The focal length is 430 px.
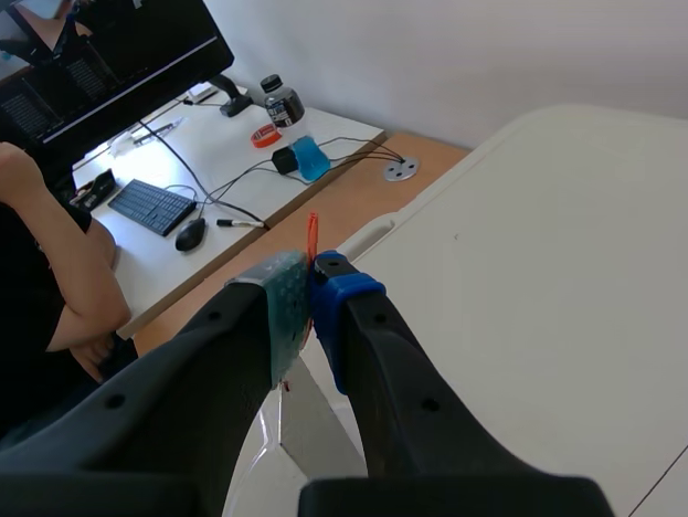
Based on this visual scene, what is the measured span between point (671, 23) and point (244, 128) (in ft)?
3.616

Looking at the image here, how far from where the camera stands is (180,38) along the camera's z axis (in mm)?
1134

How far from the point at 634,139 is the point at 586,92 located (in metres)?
0.235

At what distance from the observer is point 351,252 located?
411 mm

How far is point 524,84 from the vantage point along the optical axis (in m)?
0.615

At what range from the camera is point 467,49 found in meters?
0.655

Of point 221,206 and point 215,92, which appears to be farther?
point 215,92

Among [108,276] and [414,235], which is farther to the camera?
[108,276]

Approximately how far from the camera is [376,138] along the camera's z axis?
3.162ft

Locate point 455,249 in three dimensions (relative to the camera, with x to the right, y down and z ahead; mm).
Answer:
(90, -8, 348)

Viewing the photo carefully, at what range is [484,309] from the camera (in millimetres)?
299

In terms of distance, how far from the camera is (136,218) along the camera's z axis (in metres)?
1.141

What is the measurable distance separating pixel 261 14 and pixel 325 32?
0.948 feet

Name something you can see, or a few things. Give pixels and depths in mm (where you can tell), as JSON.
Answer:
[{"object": "keyboard", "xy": [154, 206], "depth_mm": 1141}, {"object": "plate", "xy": [311, 429]}, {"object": "orange handle", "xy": [311, 241]}]

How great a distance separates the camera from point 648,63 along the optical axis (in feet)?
1.516

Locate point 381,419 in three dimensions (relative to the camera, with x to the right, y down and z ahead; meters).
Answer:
(0.006, 0.027, 0.072)

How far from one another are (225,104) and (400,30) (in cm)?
89.6

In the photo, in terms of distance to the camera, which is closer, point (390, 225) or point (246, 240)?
point (390, 225)
